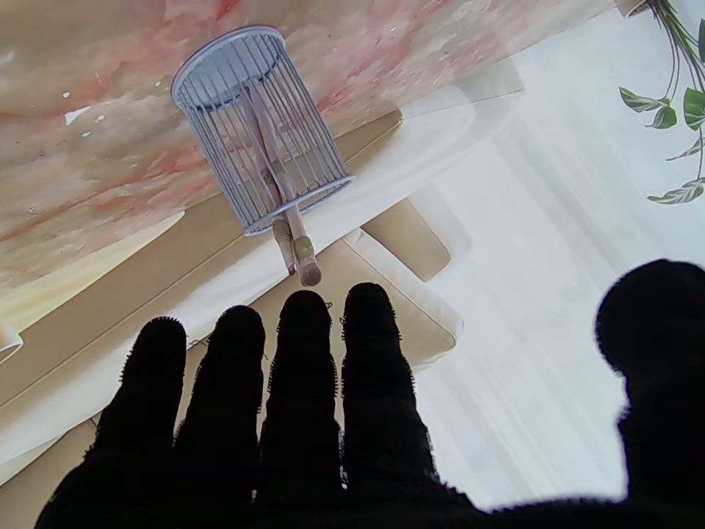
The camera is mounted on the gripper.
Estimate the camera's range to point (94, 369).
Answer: About 44.5 centimeters from the camera.
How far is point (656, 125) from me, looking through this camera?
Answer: I'd estimate 88.0 centimeters.
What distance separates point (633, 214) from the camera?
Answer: Its depth is about 80.5 centimeters.
